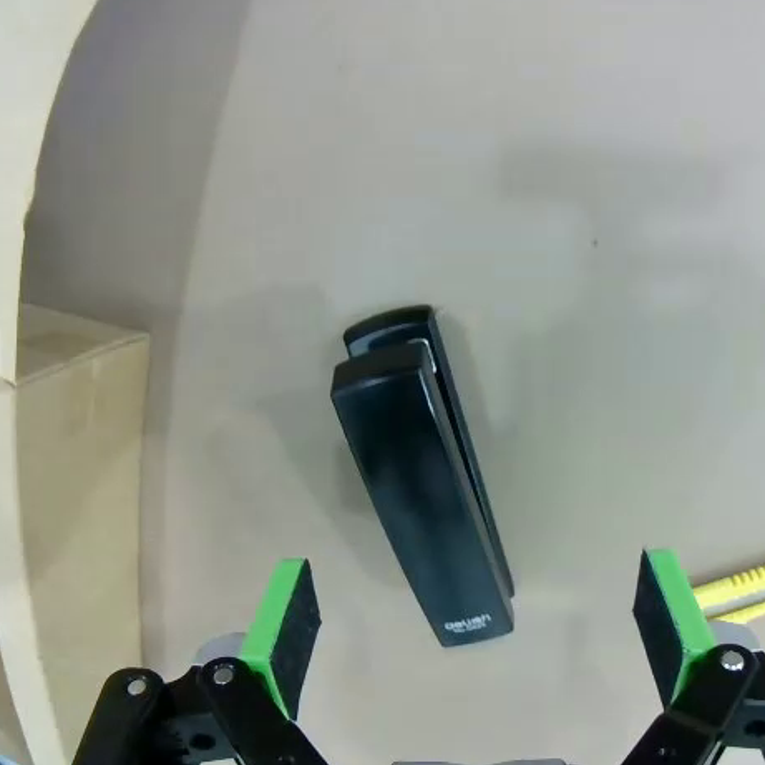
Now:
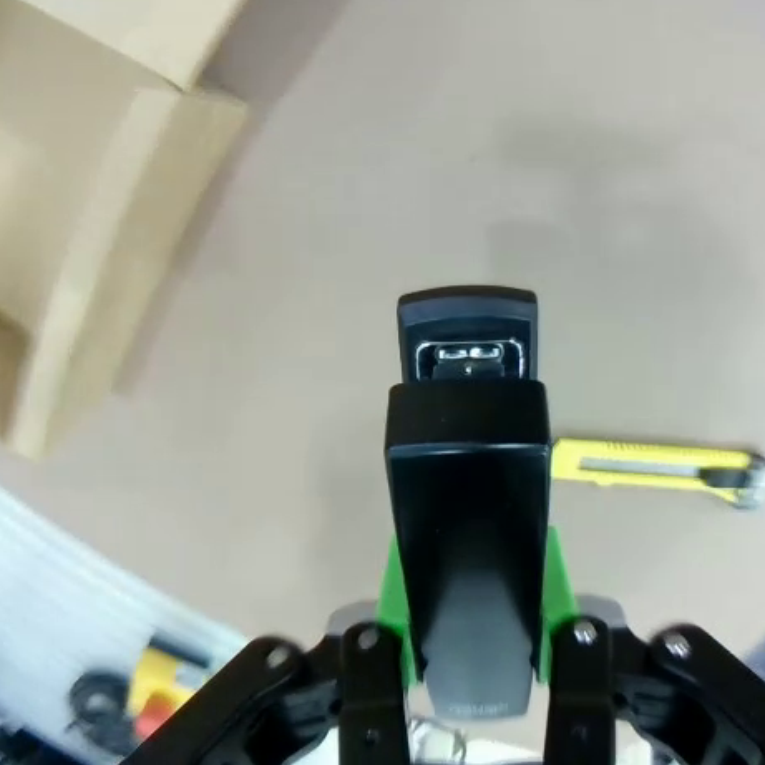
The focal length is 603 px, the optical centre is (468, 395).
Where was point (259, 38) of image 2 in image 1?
[132, 249]
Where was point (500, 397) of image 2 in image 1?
on the gripper
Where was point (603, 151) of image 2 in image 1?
[601, 229]
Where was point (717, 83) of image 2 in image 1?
[710, 77]
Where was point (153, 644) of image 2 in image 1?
out of view
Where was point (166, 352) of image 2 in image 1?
[183, 627]
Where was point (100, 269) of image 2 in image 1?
[36, 607]
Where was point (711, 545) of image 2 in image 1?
out of view
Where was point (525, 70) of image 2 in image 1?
[458, 162]
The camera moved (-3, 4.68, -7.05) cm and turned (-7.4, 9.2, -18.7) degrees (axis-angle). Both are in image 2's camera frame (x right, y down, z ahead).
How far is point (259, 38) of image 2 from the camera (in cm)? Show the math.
Match in image 1: (132, 249)
Lens distortion: too large to triangulate
Depth by eye ~ 23.9 cm
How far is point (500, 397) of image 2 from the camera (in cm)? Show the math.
Match in image 1: it moves with the camera, so can't triangulate
Depth by eye ~ 10.8 cm
